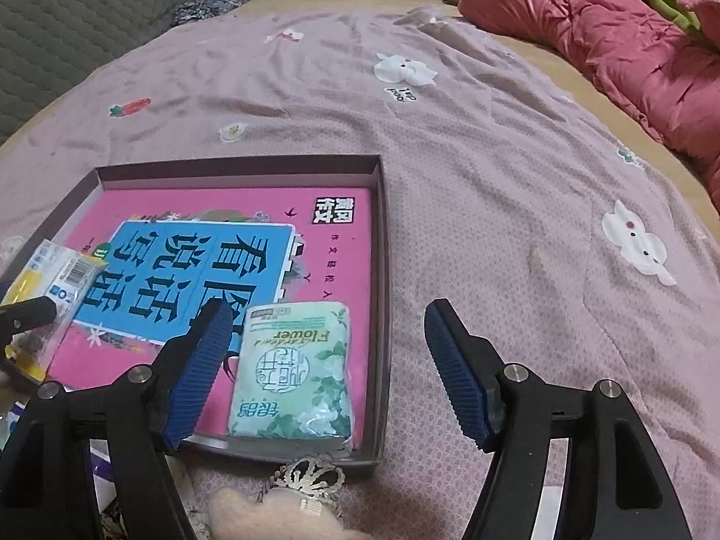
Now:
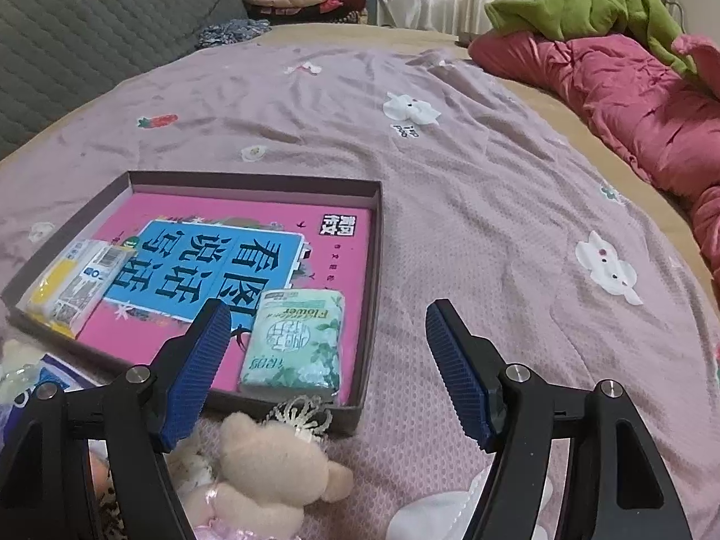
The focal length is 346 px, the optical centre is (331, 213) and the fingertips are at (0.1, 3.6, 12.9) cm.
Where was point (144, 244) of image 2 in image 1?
[116, 251]
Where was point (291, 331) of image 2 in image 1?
[285, 363]
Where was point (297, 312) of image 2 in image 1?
[291, 336]
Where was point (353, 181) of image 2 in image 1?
[347, 157]
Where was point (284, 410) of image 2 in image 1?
[284, 475]
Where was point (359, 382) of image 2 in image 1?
[373, 422]
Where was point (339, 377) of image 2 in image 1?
[349, 418]
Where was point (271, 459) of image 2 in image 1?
out of view
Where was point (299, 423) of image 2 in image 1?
[304, 484]
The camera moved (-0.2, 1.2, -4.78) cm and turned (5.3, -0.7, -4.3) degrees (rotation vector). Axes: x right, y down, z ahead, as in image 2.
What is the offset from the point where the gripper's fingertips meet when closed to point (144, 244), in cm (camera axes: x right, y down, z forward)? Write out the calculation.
In image 1: (116, 251)
Lens distortion: too large to triangulate
Depth: about 29.5 cm
Right of the camera: about -17.8 cm
Down from the camera: about 2.9 cm
Offset = (right, down, depth) - fingertips = (-17.8, 2.9, 29.5) - (0.1, 3.6, 12.9) = (-17.9, -0.7, 16.6) cm
Between the fingers? no
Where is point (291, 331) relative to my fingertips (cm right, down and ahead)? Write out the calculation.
In image 1: (285, 363)
Lens distortion: small
Without the rotation = (285, 363) rotated by (-5.3, 0.7, 4.3) degrees = (274, 398)
Disparity in y = 398 - 331 = 67 px
Pixels from centre = 398 - 213 = 185 px
Depth = (focal length * move down - pixels from centre * move ahead) / disparity = (346 * 1.2 - 185 * (-4.78)) / 67 = (415.2 - (-884.3)) / 67 = 1299.5 / 67 = 19.4 cm
Right of the camera: about -2.4 cm
Down from the camera: about 6.9 cm
Offset = (right, down, depth) - fingertips = (-2.4, 6.9, 19.4) - (0.1, 3.6, 12.9) = (-2.5, 3.3, 6.5) cm
Between the fingers? no
